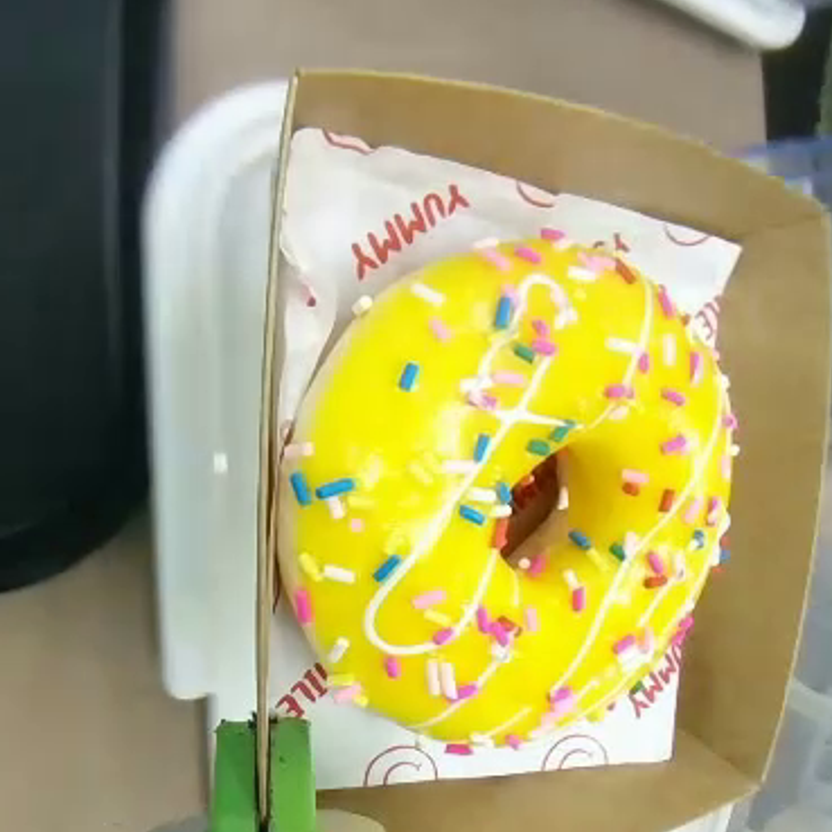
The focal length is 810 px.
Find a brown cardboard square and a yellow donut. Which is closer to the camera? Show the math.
Brown cardboard square: at (533, 826), depth ≈ 15.5 cm
Yellow donut: at (519, 352), depth ≈ 10.9 cm
Comparison: 10.9 < 15.5
Closer: yellow donut
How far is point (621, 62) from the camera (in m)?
0.28
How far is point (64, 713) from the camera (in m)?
0.25
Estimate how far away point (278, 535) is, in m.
0.12
